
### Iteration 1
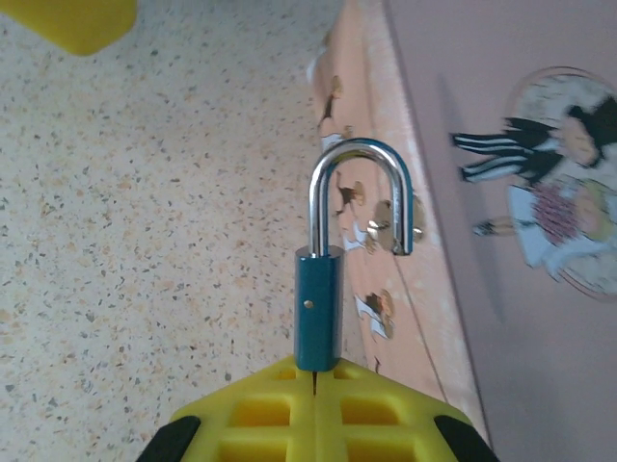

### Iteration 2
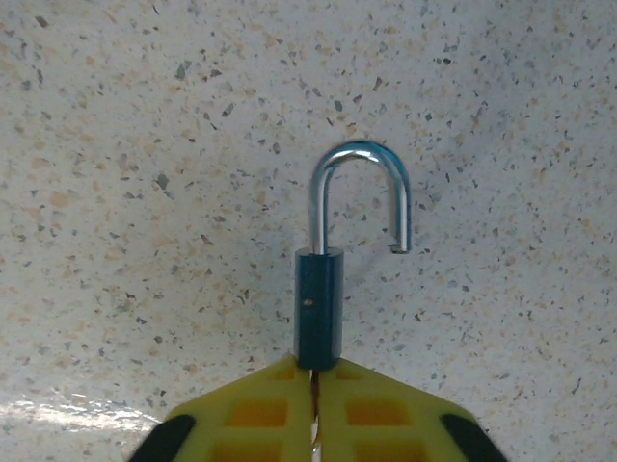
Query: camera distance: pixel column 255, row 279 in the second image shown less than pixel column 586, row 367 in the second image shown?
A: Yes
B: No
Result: A
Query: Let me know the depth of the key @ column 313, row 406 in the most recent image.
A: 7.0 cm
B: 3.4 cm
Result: A
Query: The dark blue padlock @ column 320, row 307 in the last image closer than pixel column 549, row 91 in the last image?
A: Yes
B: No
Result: A
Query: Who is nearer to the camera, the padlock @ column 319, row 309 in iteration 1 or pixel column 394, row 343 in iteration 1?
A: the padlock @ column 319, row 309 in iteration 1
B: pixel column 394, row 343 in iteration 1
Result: A
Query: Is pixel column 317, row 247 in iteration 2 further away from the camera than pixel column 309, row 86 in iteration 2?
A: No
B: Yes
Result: A
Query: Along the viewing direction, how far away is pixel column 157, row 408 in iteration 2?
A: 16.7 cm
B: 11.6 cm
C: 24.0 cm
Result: B
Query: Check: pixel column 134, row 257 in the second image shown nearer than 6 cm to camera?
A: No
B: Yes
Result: A
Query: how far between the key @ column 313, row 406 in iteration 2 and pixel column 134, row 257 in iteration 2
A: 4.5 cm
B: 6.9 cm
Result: B
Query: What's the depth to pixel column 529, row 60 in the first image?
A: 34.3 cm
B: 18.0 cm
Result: B
